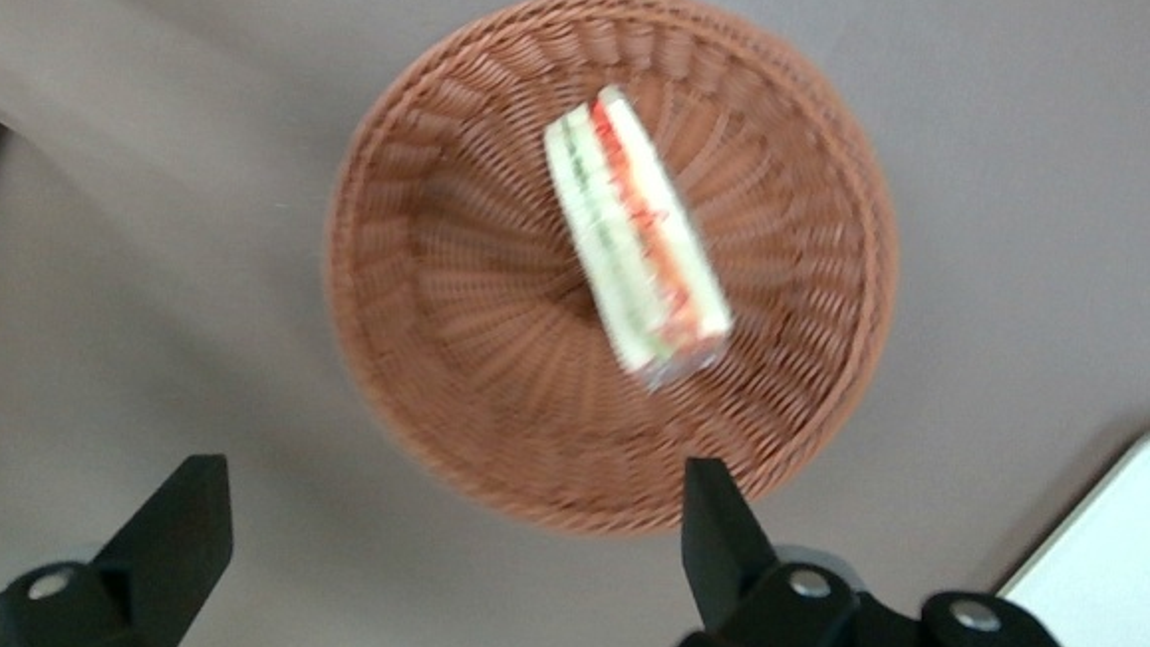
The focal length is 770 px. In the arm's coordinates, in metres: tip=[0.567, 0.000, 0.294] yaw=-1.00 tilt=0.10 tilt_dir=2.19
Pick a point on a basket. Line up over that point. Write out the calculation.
Basket: at (457, 332)
Where the gripper would land: (546, 229)
Error right in the picture: about -0.053 m
Error up in the picture: about -0.064 m
Picture right, in the arm's axes = (cos(yaw), sin(yaw)) = (cos(-1.00), sin(-1.00)) = (0.540, -0.841)
Picture up, in the arm's axes = (-sin(yaw), cos(yaw)) = (0.841, 0.540)
Move = error right * picture right + error up * picture up = -0.053 * (0.540, -0.841) + (-0.064) * (0.841, 0.540) = (-0.082, 0.010) m
Goal = tip + move = (0.567, 0.000) + (-0.082, 0.010) = (0.485, 0.010) m
Distance to move = sqrt((-0.082)^2 + 0.010^2) = 0.083 m
Lined up to begin with (within 0.02 m)? 0.083 >= 0.02, so no
